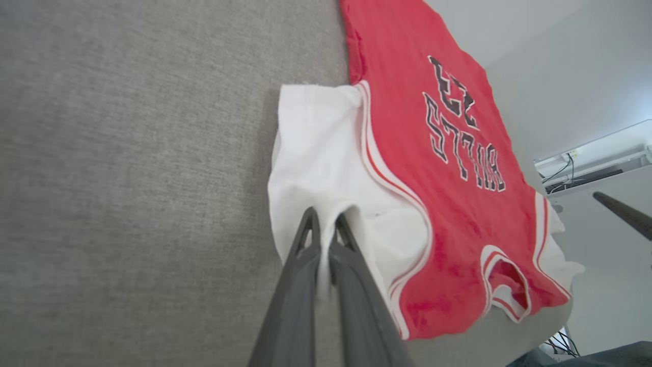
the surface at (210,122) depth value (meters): 0.115
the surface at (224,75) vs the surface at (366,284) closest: surface at (366,284)
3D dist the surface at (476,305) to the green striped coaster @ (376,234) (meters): No green striped coaster in this image.
